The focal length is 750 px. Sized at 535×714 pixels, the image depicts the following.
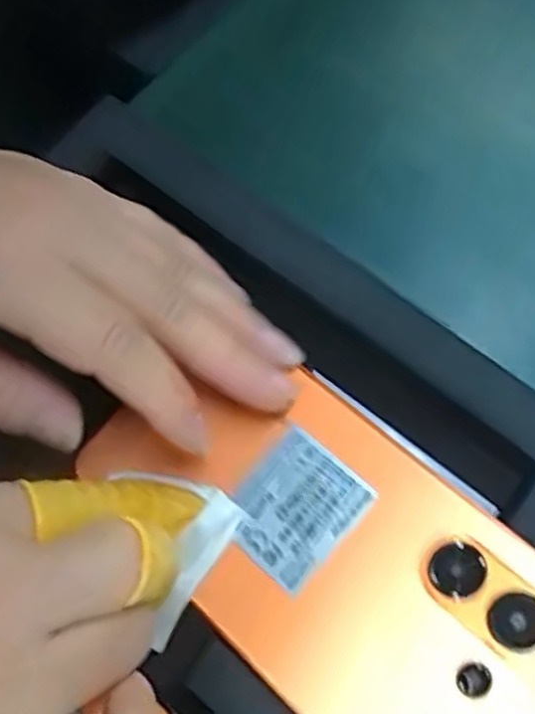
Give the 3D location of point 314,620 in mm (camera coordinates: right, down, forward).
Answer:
(13, 75, 221)

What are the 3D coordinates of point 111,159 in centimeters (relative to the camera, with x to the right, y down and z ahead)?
(-5.7, -7.2, 26.5)

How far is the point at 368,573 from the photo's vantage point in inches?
8.81

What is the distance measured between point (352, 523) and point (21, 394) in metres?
0.105

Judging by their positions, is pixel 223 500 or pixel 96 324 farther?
pixel 223 500

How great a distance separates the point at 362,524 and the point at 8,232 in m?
0.135

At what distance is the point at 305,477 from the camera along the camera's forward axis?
0.777 ft

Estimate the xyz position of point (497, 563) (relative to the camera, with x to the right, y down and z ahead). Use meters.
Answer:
(0.065, 0.058, 0.218)

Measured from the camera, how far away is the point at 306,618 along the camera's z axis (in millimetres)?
222

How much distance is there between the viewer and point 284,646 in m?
0.219

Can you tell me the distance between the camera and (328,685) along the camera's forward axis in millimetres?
213

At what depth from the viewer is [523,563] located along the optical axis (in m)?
0.218

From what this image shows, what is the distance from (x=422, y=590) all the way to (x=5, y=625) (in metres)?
0.114

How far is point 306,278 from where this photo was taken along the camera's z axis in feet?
0.831

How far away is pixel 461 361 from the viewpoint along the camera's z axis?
0.244m

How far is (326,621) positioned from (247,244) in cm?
12.3

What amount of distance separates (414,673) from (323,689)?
0.99 inches

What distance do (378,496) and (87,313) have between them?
0.103 metres

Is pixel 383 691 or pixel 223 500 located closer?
pixel 383 691

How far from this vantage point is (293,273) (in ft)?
0.833
